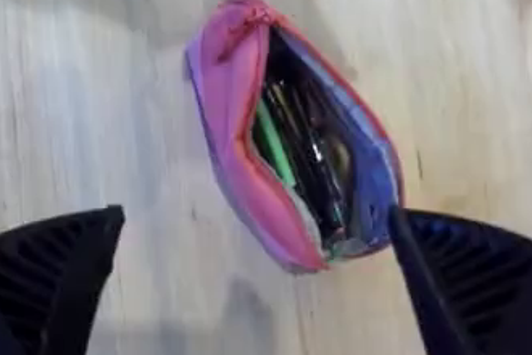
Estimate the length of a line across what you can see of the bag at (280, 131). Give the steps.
Physical span ≈ 21.8 cm
Opposite edges: (201, 31), (373, 249)
Span in the image = sqrt((373 - 201)^2 + (249 - 31)^2) = 278 px
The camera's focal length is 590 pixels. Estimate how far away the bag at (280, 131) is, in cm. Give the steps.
Distance = focal length * physical span / span in the image = 590 * 21.8 / 278 = 46.3 cm
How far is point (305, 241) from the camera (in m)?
0.41
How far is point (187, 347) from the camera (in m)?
0.46
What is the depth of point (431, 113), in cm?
54.7
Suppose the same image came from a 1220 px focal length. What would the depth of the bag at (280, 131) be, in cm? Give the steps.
Distance = focal length * physical span / span in the image = 1220 * 21.8 / 278 = 95.7 cm
